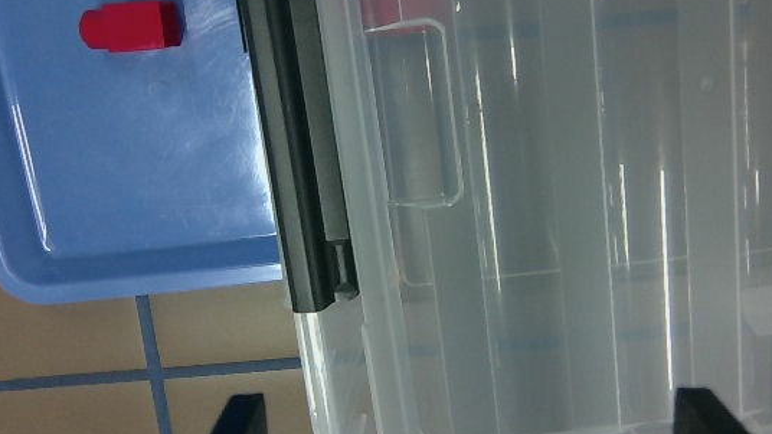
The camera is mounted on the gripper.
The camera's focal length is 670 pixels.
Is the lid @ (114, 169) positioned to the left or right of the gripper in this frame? left
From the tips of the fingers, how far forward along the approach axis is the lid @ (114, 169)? approximately 12.7 in
